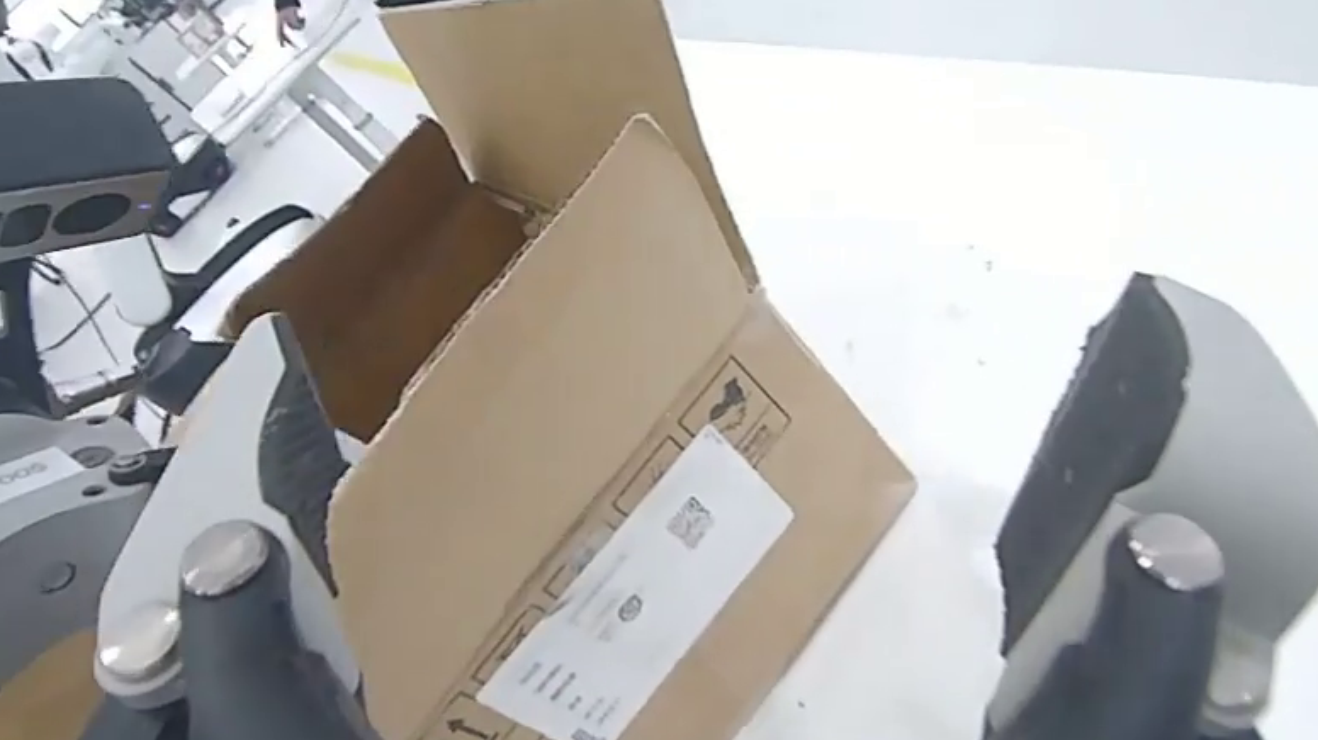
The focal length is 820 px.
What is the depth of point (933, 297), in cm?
46.5
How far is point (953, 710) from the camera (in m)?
0.328
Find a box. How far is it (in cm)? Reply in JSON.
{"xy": [535, 316], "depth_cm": 25.6}
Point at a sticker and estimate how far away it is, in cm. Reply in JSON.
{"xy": [709, 521], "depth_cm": 32.5}
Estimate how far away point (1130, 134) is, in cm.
44.9
